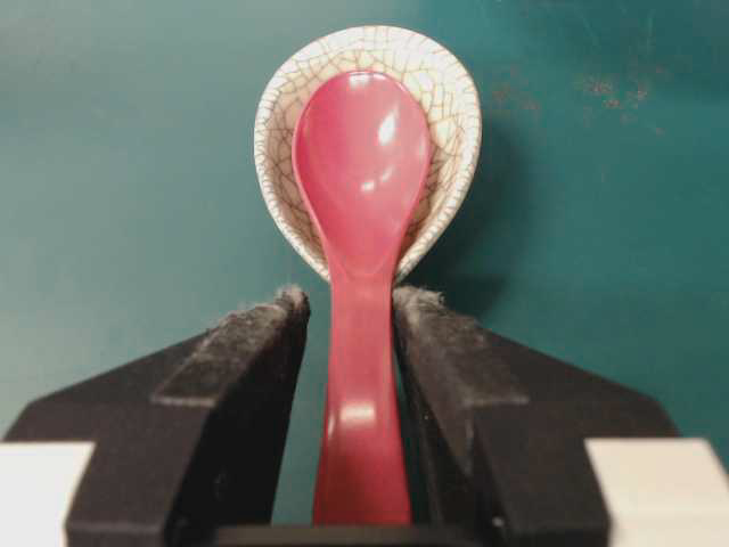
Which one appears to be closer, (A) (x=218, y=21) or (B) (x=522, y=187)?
(B) (x=522, y=187)

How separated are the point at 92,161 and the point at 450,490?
0.600ft

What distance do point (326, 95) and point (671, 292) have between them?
0.113m

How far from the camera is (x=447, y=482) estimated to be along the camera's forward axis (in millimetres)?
120

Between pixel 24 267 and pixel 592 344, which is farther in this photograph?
pixel 24 267

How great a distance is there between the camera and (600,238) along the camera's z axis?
21.4cm

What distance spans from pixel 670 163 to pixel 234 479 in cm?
17.6

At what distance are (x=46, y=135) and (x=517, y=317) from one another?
0.172 metres

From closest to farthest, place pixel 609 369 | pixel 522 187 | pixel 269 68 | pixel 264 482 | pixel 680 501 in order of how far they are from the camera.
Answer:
1. pixel 680 501
2. pixel 264 482
3. pixel 609 369
4. pixel 522 187
5. pixel 269 68

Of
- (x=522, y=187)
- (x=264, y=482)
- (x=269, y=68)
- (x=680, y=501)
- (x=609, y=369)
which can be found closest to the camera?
(x=680, y=501)

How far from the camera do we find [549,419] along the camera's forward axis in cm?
8.8

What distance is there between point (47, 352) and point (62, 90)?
10.8cm

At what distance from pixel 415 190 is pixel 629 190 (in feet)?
0.229

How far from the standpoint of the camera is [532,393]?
9.7 cm

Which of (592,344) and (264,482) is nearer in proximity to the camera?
(264,482)

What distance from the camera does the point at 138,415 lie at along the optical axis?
0.287 feet

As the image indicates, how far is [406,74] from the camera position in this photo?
0.223 metres

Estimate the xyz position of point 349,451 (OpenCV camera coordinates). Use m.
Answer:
(-0.002, 0.033, 0.145)

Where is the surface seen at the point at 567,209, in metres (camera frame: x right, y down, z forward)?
(0.062, -0.023, 0.220)

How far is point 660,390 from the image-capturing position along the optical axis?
0.620ft

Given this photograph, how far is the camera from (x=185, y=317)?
213 mm

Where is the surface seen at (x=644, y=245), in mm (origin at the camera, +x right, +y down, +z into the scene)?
(81, -11, 212)

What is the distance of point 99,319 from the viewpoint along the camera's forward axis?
0.215 metres
